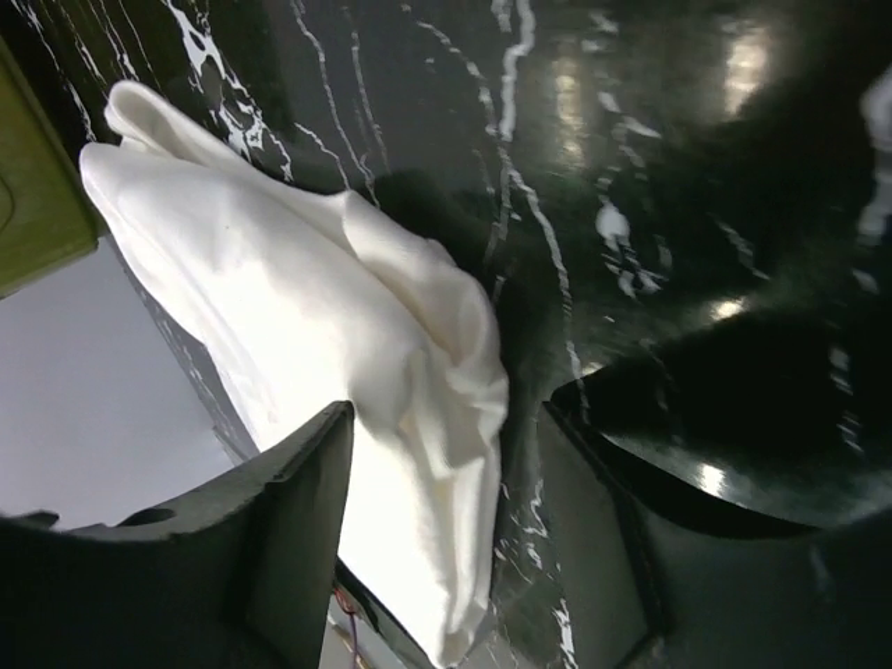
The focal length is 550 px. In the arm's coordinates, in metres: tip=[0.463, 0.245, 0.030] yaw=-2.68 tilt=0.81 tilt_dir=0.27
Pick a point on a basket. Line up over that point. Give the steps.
Basket: at (25, 180)
Going straight down, the gripper lands at: (445, 411)
Offset right in the image ~ -0.413 m
Offset up in the image ~ -0.059 m (measured in the arm's xy plane; from this camera angle, the point appears above the landing spot)
Image right, in the arm's axes = (cos(yaw), sin(yaw)) = (cos(-2.68), sin(-2.68)) = (-0.895, -0.445)
Image up, in the arm's axes = (-sin(yaw), cos(yaw)) = (0.445, -0.895)
Move = offset right * image right + offset up * image up = -0.413 * (-0.895, -0.445) + (-0.059) * (0.445, -0.895) = (0.343, 0.237) m
Target = tip + move = (0.463, 0.245) + (0.343, 0.237) = (0.806, 0.482) m
Distance to move = sqrt(0.343**2 + 0.237**2) = 0.417 m
Already lined up (within 0.02 m)? 0.417 >= 0.02, so no
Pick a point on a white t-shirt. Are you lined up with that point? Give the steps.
White t-shirt: at (308, 291)
Going straight down, the gripper lands at: (445, 411)
Offset right in the image ~ -0.046 m
Offset up in the image ~ 0.020 m
Image right, in the arm's axes = (cos(yaw), sin(yaw)) = (cos(-2.68), sin(-2.68)) = (-0.895, -0.445)
Image up, in the arm's axes = (-sin(yaw), cos(yaw)) = (0.445, -0.895)
Move = offset right * image right + offset up * image up = -0.046 * (-0.895, -0.445) + 0.020 * (0.445, -0.895) = (0.050, 0.003) m
Target = tip + move = (0.463, 0.245) + (0.050, 0.003) = (0.513, 0.248) m
Distance to move = sqrt(0.050**2 + 0.003**2) = 0.050 m
Lined up (within 0.02 m)? 0.050 >= 0.02, so no
